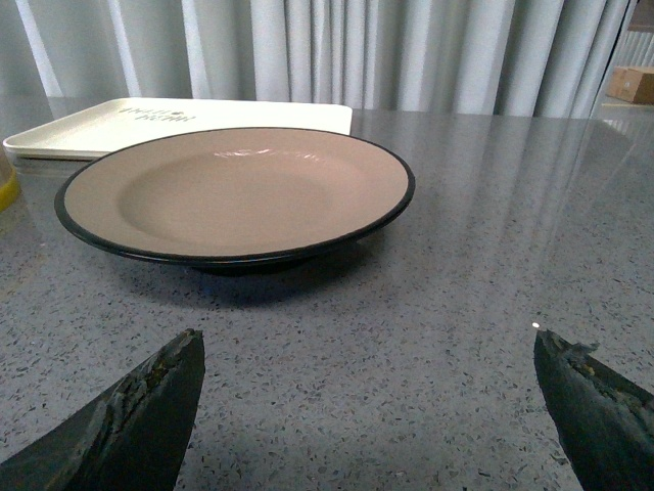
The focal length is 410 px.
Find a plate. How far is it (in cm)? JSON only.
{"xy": [243, 196], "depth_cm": 30.7}
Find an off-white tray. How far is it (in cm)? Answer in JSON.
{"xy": [114, 125], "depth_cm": 57.1}
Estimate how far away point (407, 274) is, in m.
0.256
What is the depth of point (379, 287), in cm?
24.3
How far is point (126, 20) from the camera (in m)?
0.636
